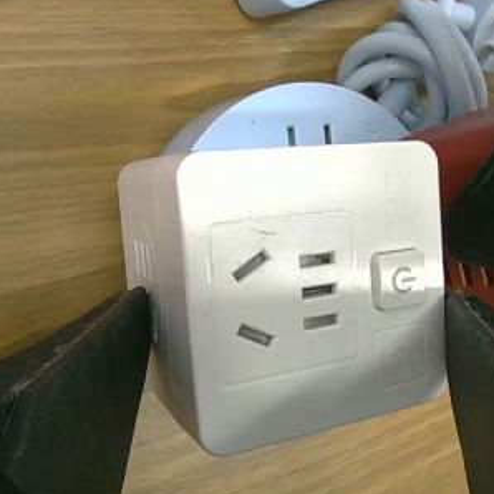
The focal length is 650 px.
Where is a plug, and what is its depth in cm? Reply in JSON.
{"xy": [287, 264], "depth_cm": 12.6}
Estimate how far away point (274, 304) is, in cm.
12.5
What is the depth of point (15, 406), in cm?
8.5
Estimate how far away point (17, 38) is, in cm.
18.4
